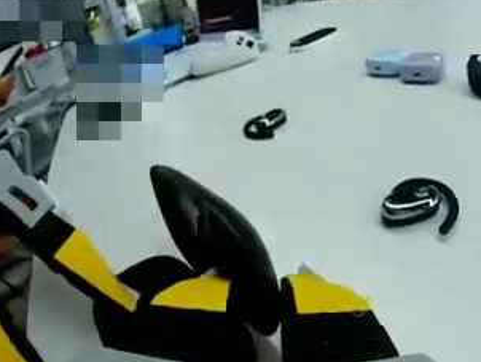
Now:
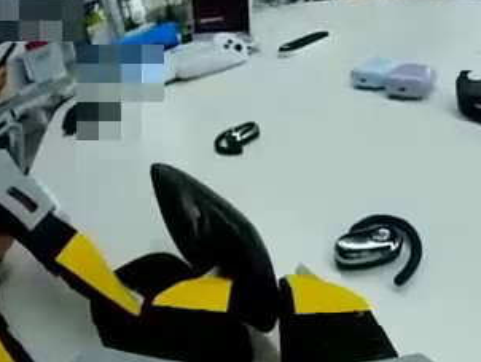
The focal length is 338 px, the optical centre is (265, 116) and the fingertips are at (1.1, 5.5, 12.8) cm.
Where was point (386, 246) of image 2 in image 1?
[425, 203]
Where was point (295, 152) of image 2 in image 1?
[320, 134]
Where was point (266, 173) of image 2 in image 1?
[294, 156]
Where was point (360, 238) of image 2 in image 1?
[401, 198]
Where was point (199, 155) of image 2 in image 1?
[225, 142]
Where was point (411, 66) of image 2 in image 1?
[422, 54]
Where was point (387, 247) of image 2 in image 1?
[426, 204]
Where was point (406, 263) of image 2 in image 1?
[445, 219]
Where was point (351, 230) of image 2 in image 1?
[393, 192]
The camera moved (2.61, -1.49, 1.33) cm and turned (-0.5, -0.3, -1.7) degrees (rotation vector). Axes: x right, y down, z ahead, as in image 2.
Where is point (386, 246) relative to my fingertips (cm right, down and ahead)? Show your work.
Same point in image 1: (425, 203)
Lens distortion: significant, but it mostly cancels in the depth
Corrected for the turn = (425, 203) rotated by (0.5, 0.3, 1.7) degrees = (424, 205)
Shift in y = 205 - 246 = -41 px
Pixels from centre = 205 - 116 = 89 px
Depth = (focal length * move down - pixels from centre * move ahead) / shift = (338 * (-1.49) - 89 * 1.33) / (-41) = (-503.62 - 118.37) / (-41) = -621.99 / (-41) = 15.2 cm
Right of the camera ≈ 6.0 cm
Down from the camera ≈ 6.5 cm
From the fingertips = (right, down, depth) - fingertips = (6.0, 6.5, 15.2) - (1.1, 5.5, 12.8) = (4.9, 1.0, 2.4) cm
Between the fingers? no
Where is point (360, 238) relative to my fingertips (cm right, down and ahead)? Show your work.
Same point in image 1: (401, 198)
Lens distortion: too large to triangulate
Estimated depth ≈ 15.2 cm
Right of the camera ≈ 4.6 cm
Down from the camera ≈ 5.9 cm
From the fingertips = (right, down, depth) - fingertips = (4.6, 5.9, 15.2) - (1.1, 5.5, 12.8) = (3.5, 0.4, 2.4) cm
Between the fingers? no
